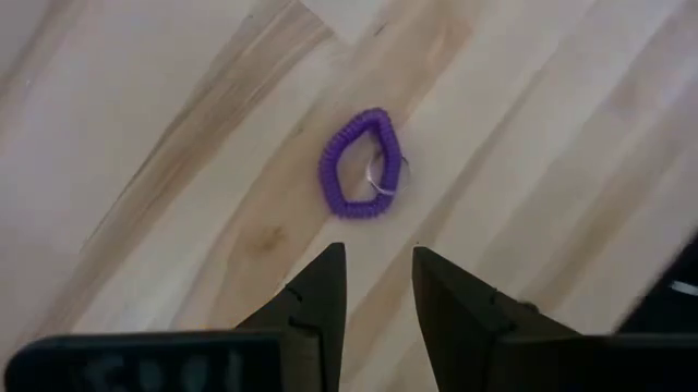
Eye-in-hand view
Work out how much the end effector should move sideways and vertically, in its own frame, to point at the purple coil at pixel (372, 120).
Left: 0.001 m, then up: 0.033 m.

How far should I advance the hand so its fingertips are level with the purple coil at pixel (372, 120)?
~0.077 m.

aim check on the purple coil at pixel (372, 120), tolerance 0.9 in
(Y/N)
N.

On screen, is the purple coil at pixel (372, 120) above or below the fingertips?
Above.

